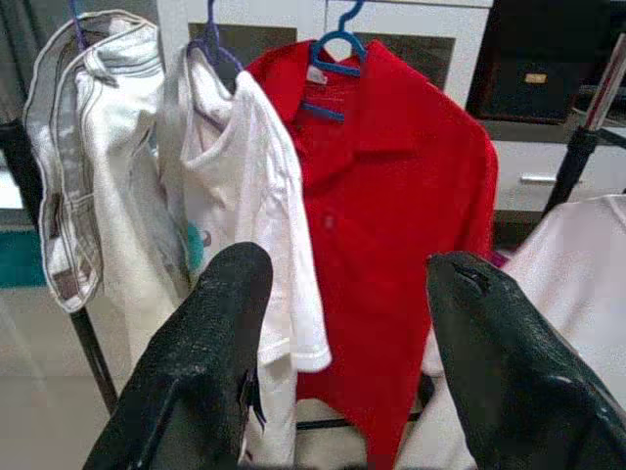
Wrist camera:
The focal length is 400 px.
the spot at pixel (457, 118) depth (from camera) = 355 millimetres
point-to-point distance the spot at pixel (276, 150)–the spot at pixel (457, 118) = 163 millimetres
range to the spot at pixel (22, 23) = 1032 millimetres
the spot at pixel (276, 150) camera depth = 347 millimetres
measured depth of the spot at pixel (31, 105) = 437 millimetres
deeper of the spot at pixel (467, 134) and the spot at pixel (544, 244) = the spot at pixel (544, 244)
